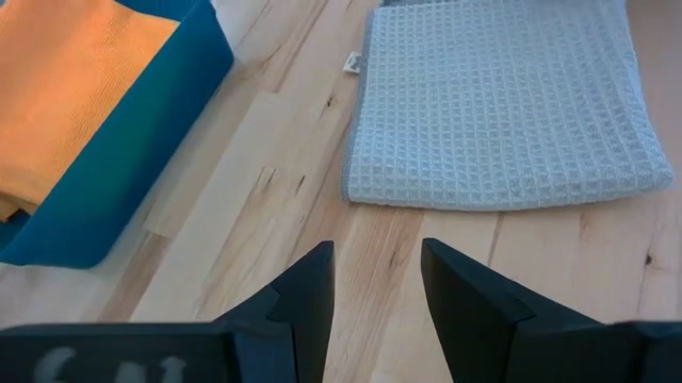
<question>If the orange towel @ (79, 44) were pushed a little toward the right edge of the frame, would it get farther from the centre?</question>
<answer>no</answer>
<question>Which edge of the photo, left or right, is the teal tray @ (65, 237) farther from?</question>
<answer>right</answer>
